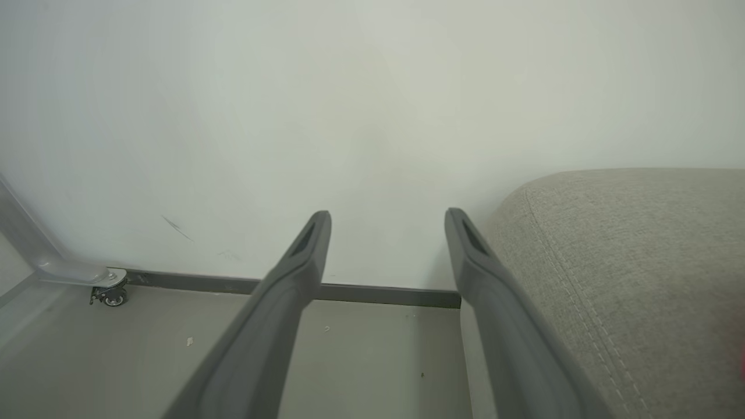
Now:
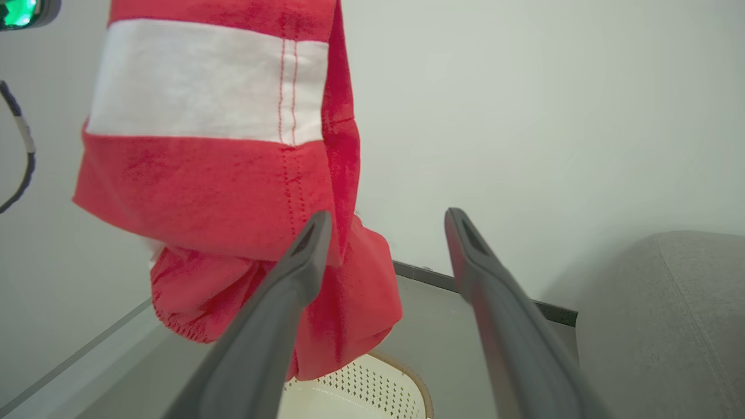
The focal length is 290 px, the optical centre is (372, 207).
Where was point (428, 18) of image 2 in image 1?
out of view
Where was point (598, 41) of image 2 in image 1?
out of view
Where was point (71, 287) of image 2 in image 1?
out of view
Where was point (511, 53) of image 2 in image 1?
out of view
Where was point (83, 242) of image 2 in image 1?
out of view
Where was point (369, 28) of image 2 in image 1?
out of view
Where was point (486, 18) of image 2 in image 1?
out of view
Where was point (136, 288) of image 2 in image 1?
out of view
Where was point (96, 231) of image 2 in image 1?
out of view
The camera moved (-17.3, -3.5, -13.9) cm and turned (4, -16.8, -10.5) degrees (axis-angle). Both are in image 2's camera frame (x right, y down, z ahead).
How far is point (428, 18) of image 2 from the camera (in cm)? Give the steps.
Match in image 1: out of view, so can't triangulate
Depth: about 44.8 cm
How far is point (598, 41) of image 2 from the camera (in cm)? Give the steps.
Match in image 1: out of view, so can't triangulate
Depth: about 36.7 cm
